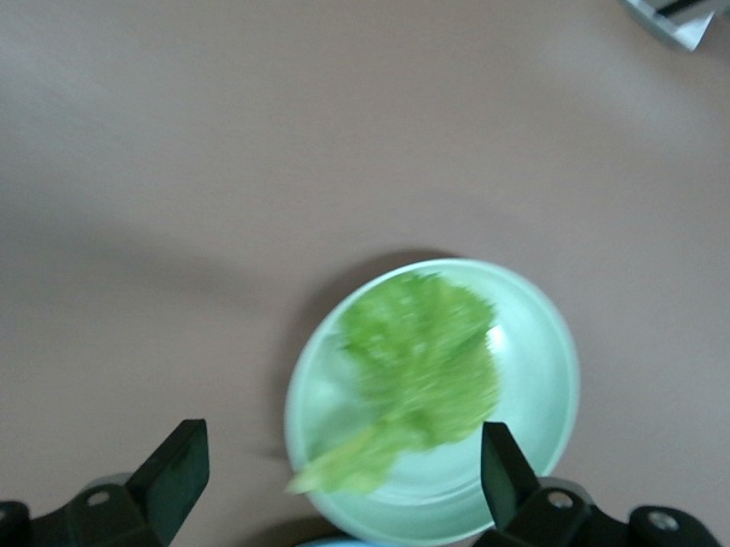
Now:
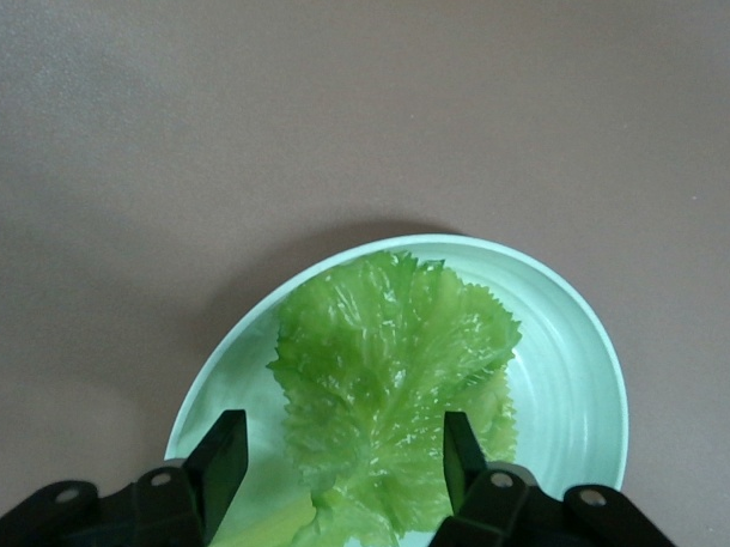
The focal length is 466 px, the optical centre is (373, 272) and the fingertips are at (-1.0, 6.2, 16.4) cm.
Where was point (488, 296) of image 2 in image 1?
[468, 291]
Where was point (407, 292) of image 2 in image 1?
[417, 299]
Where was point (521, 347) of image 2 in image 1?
[495, 321]
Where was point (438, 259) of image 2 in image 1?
[435, 272]
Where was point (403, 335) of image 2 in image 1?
[416, 322]
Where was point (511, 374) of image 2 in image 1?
[490, 339]
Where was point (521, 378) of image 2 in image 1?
[499, 341]
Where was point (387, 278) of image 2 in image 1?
[402, 290]
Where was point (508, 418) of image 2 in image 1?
[490, 368]
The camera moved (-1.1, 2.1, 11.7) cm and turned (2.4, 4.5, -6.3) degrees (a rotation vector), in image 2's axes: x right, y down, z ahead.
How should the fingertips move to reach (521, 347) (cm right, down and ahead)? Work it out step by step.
Match in image 1: (495, 321)
Lens distortion: small
With the camera's turn undone = (495, 321) rotated by (-2.4, -4.5, 6.3) degrees = (450, 351)
Parallax in x = 450 - 521 = -71 px
Pixels from centre = 450 - 373 = 77 px
Depth = (focal length * move right - pixels from centre * move ahead) / parallax = (466 * (-1.1) - 77 * 11.7) / (-71) = (-512.6 - 900.9) / (-71) = -1413.5 / (-71) = 19.9 cm
Right of the camera = (x - centre x) * depth / focal length = (521 - 373) * 19.9 / 466 = 6.3 cm
Down from the camera = (y - centre y) * depth / focal length = (347 - 272) * 19.9 / 466 = 3.2 cm
Offset = (right, down, depth) - fingertips = (6.3, 3.2, 19.9) - (-1.0, 6.2, 16.4) = (7.3, -3.0, 3.5) cm
If I closed now, would that point be between the fingertips? no
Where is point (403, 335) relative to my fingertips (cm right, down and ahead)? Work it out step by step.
Match in image 1: (416, 322)
Lens distortion: small
With the camera's turn undone = (416, 322) rotated by (-2.4, -4.5, 6.3) degrees = (373, 344)
Parallax in x = 373 - 403 = -30 px
Pixels from centre = 373 - 373 = 0 px
Depth = (focal length * move right - pixels from centre * move ahead) / parallax = (466 * (-1.1) - 0 * 11.7) / (-30) = (-512.6 - 0) / (-30) = -512.6 / (-30) = 17.1 cm
Right of the camera = (x - centre x) * depth / focal length = (403 - 373) * 17.1 / 466 = 1.1 cm
Down from the camera = (y - centre y) * depth / focal length = (335 - 272) * 17.1 / 466 = 2.3 cm
Offset = (right, down, depth) - fingertips = (1.1, 2.3, 17.1) - (-1.0, 6.2, 16.4) = (2.1, -3.9, 0.7) cm
If I closed now, would that point be between the fingertips? no
